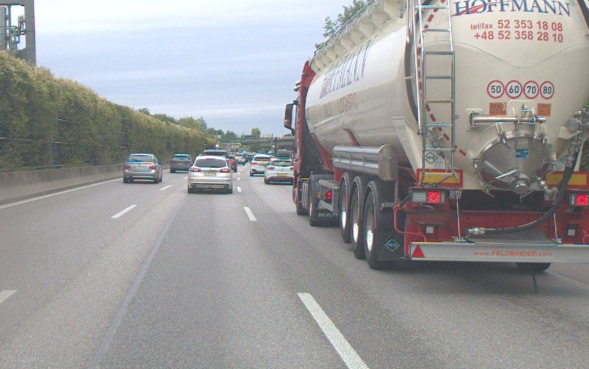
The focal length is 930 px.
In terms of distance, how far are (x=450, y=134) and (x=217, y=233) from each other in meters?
9.64

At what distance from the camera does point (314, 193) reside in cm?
2129

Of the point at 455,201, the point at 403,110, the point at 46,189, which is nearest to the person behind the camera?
the point at 455,201

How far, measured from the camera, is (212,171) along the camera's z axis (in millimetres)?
35989

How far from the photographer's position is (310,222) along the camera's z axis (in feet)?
72.1

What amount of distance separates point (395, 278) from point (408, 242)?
2.08 m

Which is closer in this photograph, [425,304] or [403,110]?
[425,304]

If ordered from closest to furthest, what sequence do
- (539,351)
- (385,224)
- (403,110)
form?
1. (539,351)
2. (403,110)
3. (385,224)

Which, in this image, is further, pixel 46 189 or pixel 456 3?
pixel 46 189

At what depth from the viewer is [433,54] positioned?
10.1 m

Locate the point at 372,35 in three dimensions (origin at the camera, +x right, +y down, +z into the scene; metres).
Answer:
(1.25, -2.26, 14.97)

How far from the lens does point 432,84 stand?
10.2 meters

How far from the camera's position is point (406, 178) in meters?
11.4

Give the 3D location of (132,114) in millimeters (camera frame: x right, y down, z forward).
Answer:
(-12306, -5042, 70119)

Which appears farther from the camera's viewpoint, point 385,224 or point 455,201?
point 385,224

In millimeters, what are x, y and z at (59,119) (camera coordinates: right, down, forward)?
(-10617, -2779, 41596)

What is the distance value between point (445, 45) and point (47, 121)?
29.7 metres

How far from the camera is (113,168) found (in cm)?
5561

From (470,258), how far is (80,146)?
3923 centimetres

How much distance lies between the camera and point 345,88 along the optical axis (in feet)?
52.6

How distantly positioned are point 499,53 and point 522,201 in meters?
3.34

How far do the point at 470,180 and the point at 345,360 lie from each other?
375 centimetres

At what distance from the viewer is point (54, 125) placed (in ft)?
125
